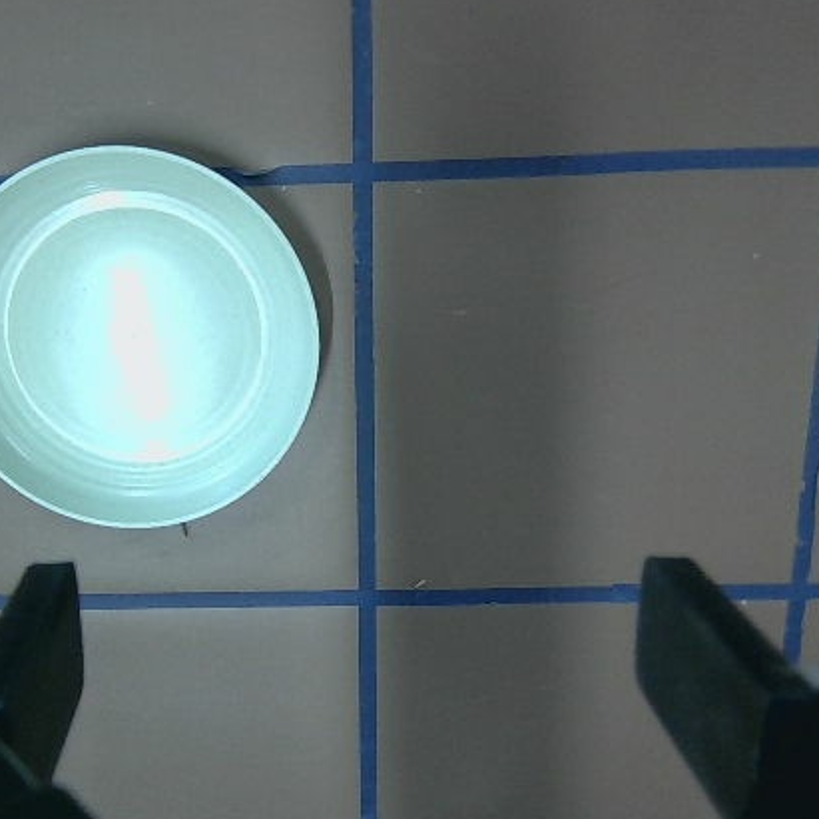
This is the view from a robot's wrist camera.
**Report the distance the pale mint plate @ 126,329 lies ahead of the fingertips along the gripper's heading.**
I'd say 0.327 m.

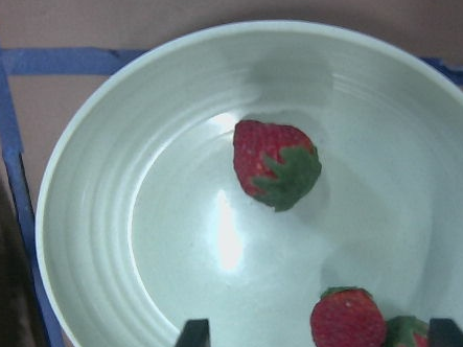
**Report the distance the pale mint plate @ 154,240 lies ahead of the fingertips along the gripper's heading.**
I'd say 0.058 m.

